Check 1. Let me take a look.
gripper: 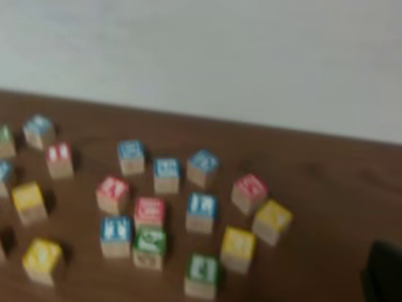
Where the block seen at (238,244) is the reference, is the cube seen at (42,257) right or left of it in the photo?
Left.
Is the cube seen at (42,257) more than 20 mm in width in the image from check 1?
Yes.
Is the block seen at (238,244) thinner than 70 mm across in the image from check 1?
Yes.
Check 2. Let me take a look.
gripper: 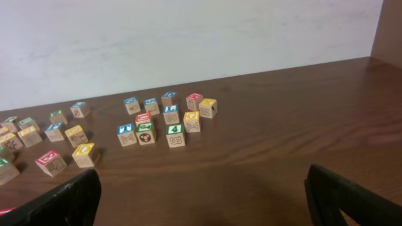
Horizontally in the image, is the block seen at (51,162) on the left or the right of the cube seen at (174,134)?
Left.
